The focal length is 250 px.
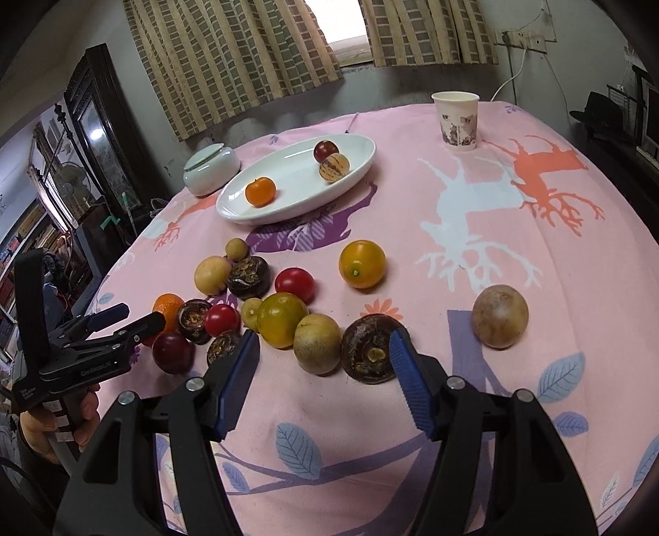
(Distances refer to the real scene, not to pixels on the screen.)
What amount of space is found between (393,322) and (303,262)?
12.9 cm

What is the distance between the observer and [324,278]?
22.6cm

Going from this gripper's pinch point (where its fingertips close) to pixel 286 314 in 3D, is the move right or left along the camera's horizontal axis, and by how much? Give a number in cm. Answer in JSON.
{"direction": "left", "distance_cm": 2.8}

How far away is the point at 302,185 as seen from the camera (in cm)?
36.2

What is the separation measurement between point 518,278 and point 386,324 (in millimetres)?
119

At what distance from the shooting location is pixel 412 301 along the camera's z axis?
18.2cm

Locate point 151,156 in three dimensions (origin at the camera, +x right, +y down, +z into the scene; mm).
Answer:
(-1159, -746, 1270)

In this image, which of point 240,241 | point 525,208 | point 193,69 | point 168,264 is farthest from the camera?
point 193,69

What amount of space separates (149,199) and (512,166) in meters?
1.763

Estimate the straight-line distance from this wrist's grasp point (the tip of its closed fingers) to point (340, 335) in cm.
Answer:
2.3

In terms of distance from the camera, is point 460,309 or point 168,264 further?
point 168,264

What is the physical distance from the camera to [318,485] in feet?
0.362

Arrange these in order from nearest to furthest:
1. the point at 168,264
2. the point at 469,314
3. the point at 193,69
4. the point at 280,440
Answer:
the point at 280,440
the point at 469,314
the point at 168,264
the point at 193,69

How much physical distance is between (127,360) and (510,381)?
25.8 centimetres

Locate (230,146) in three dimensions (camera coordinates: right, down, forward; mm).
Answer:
(-513, -654, 1171)

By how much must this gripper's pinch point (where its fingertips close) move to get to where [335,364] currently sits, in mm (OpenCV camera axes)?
(5, 23, 22)

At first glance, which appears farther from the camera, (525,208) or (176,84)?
(176,84)

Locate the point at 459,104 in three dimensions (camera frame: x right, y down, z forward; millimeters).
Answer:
(175, -218, 249)

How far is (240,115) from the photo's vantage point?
1.032 metres

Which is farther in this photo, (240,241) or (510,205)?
(240,241)

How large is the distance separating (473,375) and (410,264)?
106 mm

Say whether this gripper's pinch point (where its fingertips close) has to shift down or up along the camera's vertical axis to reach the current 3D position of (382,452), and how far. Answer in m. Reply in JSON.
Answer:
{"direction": "down", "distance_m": 0.070}

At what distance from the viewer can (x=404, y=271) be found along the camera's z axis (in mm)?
204

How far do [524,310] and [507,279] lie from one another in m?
0.049

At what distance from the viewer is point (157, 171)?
133.0 centimetres

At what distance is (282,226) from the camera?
305 millimetres

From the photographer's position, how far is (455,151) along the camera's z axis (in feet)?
1.014
